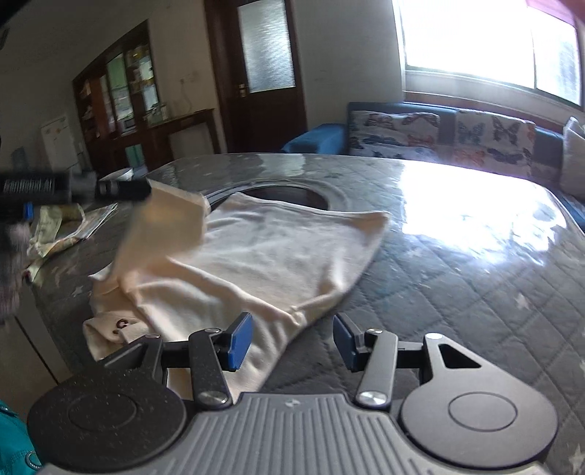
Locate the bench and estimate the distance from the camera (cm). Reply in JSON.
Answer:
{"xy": [457, 256], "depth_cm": 28.1}

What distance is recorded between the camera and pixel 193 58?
1993 millimetres

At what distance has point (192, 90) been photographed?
7.249 feet

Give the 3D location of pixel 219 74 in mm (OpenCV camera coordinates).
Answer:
(-680, -1657, 2055)

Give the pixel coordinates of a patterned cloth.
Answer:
[47, 226]

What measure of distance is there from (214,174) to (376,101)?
1618 millimetres

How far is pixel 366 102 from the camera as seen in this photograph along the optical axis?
5.552 feet

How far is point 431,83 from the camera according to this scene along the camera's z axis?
6.091 feet

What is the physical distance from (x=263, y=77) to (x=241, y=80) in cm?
22.8

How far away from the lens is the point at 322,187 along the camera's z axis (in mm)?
492

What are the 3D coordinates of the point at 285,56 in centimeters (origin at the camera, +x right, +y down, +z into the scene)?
(-7.2, -180.6, 201.1)

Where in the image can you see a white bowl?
[117, 175]

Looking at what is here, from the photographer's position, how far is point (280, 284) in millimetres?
276

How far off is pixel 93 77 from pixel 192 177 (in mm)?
4167

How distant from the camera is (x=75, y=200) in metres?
0.116

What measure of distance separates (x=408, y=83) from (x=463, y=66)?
0.630m

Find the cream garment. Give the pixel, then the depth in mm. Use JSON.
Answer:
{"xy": [278, 256], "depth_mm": 320}

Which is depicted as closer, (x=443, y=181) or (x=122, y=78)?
(x=443, y=181)

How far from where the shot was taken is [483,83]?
1.619 metres

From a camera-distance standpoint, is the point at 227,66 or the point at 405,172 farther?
the point at 227,66

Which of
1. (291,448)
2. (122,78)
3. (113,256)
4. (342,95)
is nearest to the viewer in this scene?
(291,448)
